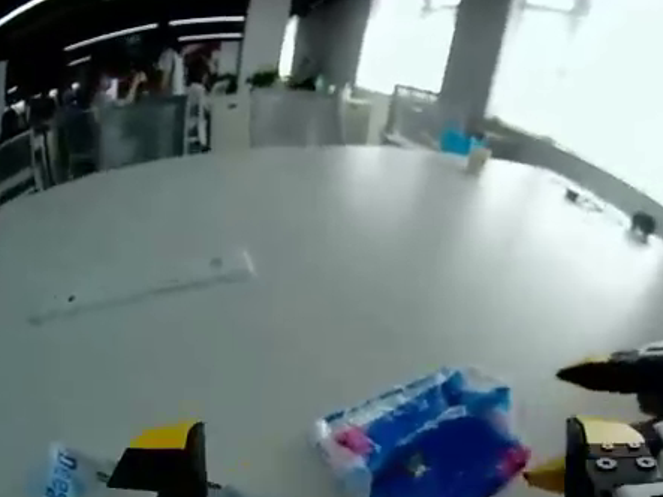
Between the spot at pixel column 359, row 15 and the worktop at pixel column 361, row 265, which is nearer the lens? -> The worktop at pixel column 361, row 265
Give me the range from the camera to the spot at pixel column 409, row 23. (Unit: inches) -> 110.5 inches
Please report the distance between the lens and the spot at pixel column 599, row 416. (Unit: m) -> 0.190 meters
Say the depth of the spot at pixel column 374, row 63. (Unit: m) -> 3.450 meters
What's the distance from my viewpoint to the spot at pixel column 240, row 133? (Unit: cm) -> 278.2 centimeters
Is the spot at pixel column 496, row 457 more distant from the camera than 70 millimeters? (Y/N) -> Y
